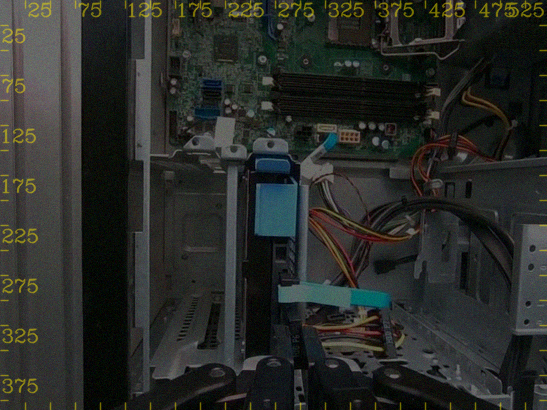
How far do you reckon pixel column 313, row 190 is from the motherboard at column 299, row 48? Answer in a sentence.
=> A string stretched from pixel column 313, row 190 to the motherboard at column 299, row 48 would measure 12.8 cm.
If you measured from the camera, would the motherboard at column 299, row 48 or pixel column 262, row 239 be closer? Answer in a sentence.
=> Depth-wise, of the motherboard at column 299, row 48 and pixel column 262, row 239, the nearer is pixel column 262, row 239.
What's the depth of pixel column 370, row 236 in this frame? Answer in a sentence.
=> The distance from the camera to pixel column 370, row 236 is 26.8 cm.
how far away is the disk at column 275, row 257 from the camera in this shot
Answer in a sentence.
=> The disk at column 275, row 257 sits 17.7 cm from the camera.
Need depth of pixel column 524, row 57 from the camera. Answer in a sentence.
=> Pixel column 524, row 57 sits 31.1 cm from the camera.
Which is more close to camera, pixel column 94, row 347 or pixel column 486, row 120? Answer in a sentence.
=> From the camera's viewpoint, the closer of pixel column 94, row 347 and pixel column 486, row 120 is pixel column 94, row 347.
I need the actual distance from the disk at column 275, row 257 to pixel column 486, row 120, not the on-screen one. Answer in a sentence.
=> Taking depth into account, the disk at column 275, row 257 and pixel column 486, row 120 are 28.5 cm apart.
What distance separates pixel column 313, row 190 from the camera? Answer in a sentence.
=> Pixel column 313, row 190 has a depth from the camera of 32.0 cm.
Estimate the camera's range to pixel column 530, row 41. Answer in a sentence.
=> Pixel column 530, row 41 lies at roughly 28.1 cm from the camera.
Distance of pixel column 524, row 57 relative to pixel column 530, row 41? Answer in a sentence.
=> From pixel column 530, row 41 to pixel column 524, row 57 it is 3.5 cm.
